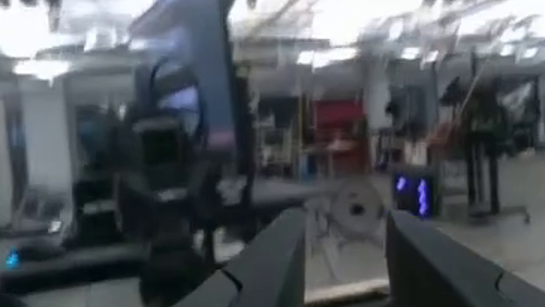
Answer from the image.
The camera's distance to the point at (99, 262) comes out to 1069 millimetres.
The point at (273, 53) is at a depth of 5156 millimetres.
Between the point at (273, 53) and the point at (527, 297), the distance is 5207 millimetres.
Between the point at (204, 12) and the point at (397, 225), the one that comes first in depth is the point at (397, 225).
In camera coordinates, the point at (328, 69) has a depth of 5253 millimetres.
From the lens, the point at (527, 297) is about 65 millimetres away.
